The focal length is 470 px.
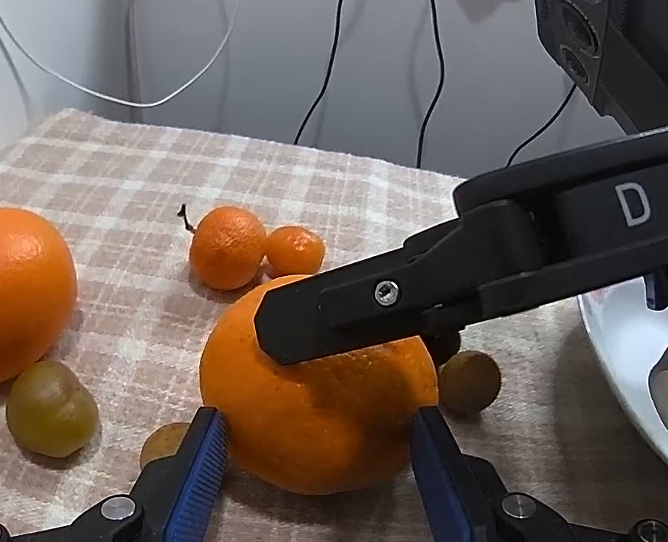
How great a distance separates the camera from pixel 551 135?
48.0 centimetres

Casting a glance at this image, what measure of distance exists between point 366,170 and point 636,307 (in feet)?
0.62

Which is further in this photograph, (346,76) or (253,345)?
(346,76)

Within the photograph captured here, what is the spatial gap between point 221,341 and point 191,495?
1.97 inches

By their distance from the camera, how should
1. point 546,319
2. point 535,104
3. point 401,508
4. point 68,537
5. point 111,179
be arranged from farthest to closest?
point 535,104
point 111,179
point 546,319
point 401,508
point 68,537

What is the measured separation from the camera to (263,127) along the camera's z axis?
50.4 cm

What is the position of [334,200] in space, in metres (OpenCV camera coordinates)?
(0.001, -0.041, 0.270)

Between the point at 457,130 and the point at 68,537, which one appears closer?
the point at 68,537

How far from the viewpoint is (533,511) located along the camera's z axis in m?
0.07

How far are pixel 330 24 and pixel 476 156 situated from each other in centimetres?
21.8

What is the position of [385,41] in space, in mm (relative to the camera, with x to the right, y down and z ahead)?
(53, -232, 432)

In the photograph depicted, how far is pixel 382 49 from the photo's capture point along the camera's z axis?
439 millimetres

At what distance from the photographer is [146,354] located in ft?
0.57

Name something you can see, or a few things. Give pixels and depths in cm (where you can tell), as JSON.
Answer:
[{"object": "stemmed mandarin", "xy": [227, 245], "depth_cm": 19.1}, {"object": "brownish fruit", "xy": [165, 444]}, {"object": "little kumquat", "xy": [295, 251], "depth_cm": 21.2}, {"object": "white plate", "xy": [625, 354], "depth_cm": 21.0}, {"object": "small greenish fruit", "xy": [51, 410], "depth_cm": 12.5}]

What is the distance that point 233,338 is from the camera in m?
0.12

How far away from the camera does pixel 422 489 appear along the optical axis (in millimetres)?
103

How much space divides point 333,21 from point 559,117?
10.51 inches

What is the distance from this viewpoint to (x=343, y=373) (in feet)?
0.37
